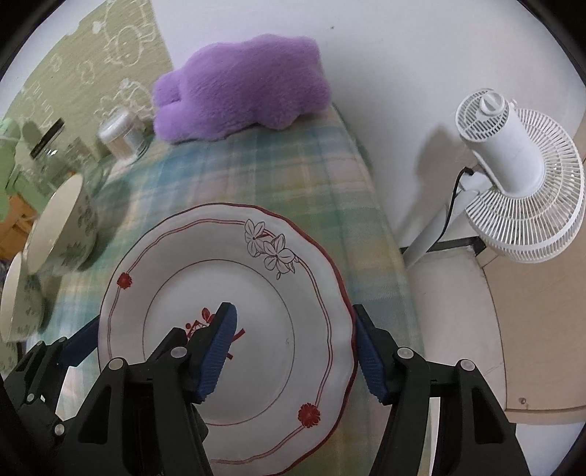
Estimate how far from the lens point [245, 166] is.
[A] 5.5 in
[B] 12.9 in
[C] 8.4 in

C

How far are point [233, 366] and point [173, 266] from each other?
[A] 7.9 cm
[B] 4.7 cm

A

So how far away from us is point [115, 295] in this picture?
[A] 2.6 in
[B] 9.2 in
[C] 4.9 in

C

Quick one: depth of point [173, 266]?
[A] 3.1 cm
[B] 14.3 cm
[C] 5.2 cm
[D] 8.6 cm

B

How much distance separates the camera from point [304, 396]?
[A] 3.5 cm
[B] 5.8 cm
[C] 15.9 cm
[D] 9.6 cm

D

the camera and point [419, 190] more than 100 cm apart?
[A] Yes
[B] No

B

